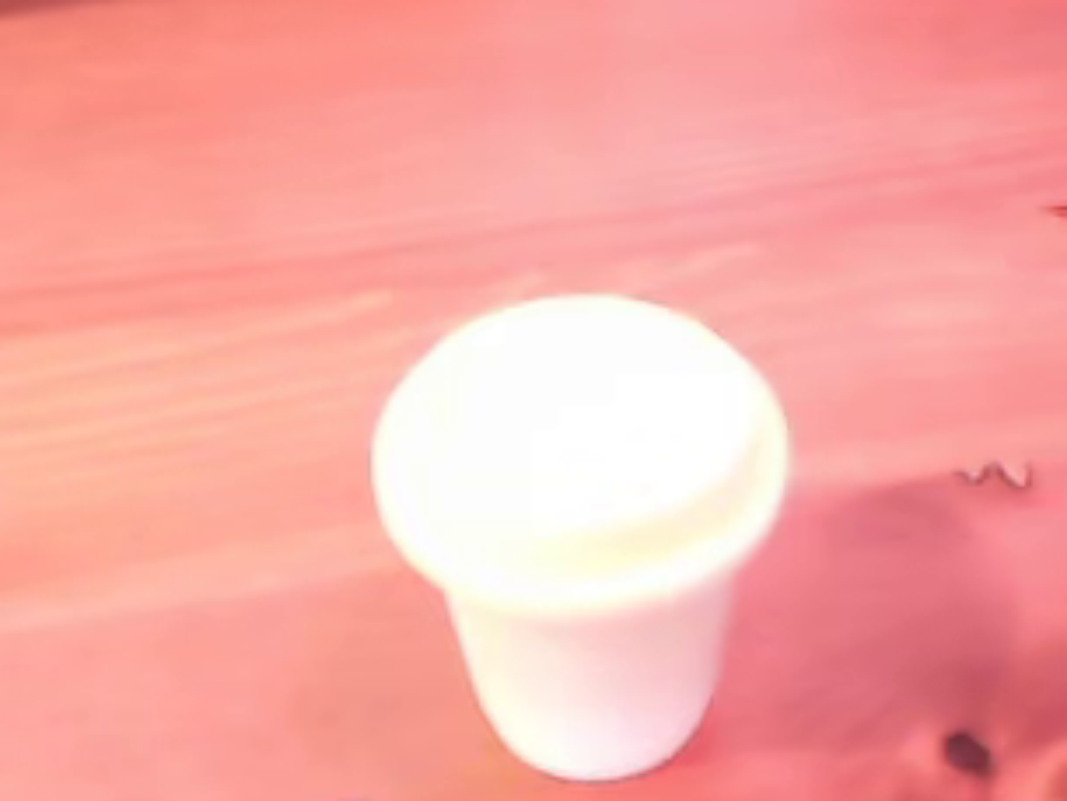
> Width of the cup @ [578, 456] please.
It measures about 1.3 in.
> So how far away from us is the cup @ [578, 456] in this picture?
5.4 in, roughly.
